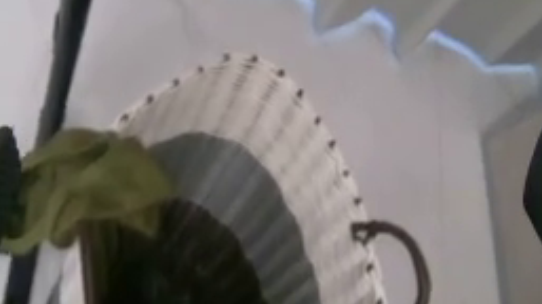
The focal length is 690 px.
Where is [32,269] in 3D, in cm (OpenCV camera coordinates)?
(-36.5, 17.9, 101.2)

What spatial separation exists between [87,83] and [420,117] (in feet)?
2.273

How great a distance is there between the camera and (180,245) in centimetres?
106.5

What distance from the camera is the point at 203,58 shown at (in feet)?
4.331

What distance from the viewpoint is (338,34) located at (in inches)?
57.87

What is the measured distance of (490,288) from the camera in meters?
1.340

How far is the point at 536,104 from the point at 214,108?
33.26 inches

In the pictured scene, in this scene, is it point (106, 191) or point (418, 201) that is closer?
point (106, 191)

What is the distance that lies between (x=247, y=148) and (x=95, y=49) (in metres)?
0.472

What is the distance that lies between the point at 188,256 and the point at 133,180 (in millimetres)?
522

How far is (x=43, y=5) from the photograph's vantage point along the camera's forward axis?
1.236 m

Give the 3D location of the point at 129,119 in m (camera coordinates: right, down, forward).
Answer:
(-0.146, -0.033, 0.692)

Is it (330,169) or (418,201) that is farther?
(418,201)

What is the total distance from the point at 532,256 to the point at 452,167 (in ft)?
0.793

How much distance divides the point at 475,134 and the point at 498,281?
1.080 feet

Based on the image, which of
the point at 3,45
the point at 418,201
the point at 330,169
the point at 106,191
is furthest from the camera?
the point at 418,201

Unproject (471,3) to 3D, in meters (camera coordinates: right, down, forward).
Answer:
(0.400, -0.299, 1.409)

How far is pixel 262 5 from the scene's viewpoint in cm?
141.9

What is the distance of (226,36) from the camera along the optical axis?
4.454 feet

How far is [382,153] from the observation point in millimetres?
1384

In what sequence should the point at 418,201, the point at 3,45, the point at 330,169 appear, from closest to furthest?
1. the point at 330,169
2. the point at 3,45
3. the point at 418,201

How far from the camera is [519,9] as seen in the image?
1.420 metres

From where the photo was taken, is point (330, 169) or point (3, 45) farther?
point (3, 45)
